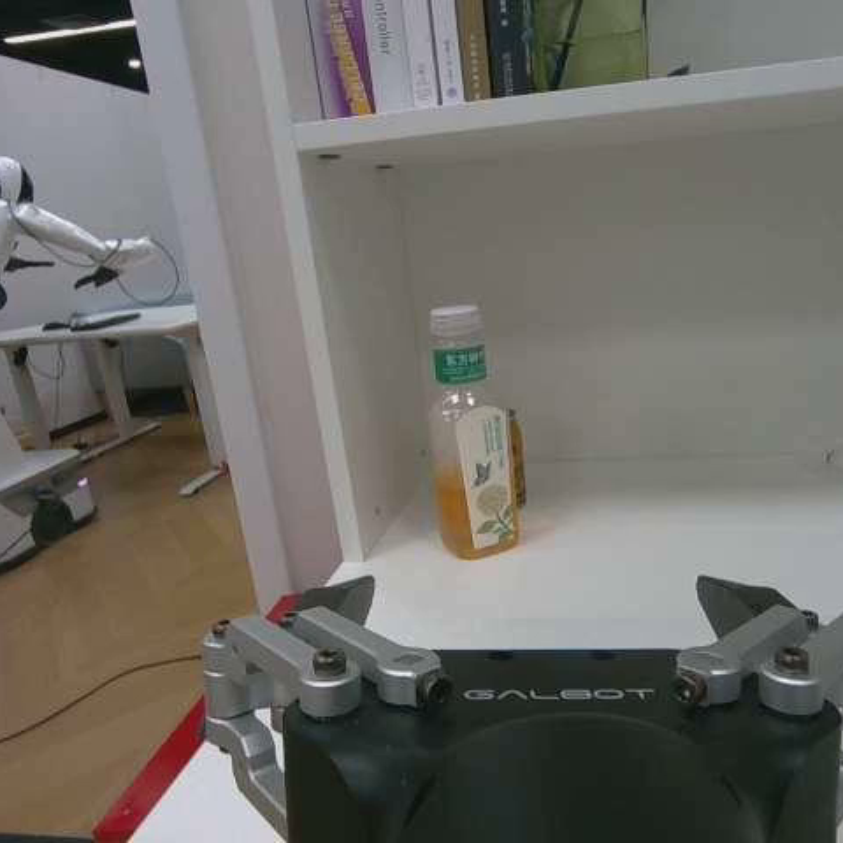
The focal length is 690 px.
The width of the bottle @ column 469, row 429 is 2.4 inches.
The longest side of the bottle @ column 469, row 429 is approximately 8.0 inches.
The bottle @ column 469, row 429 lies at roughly 21.3 inches from the camera.
